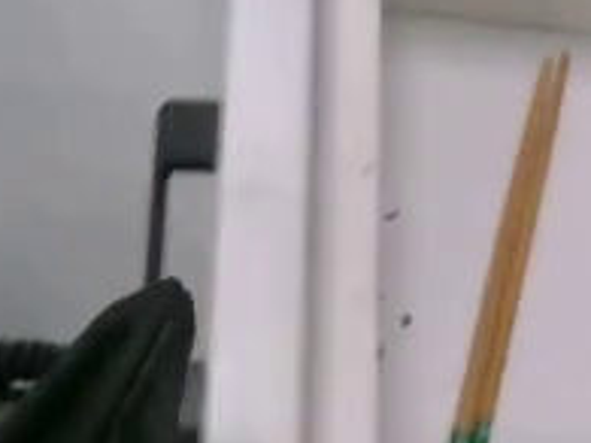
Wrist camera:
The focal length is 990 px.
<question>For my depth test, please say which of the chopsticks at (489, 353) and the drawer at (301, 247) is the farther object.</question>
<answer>chopsticks</answer>
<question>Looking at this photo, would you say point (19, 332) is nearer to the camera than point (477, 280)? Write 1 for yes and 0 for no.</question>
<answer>0</answer>
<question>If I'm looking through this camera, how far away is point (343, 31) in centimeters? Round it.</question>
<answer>26</answer>
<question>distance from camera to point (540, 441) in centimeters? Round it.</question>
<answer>34</answer>
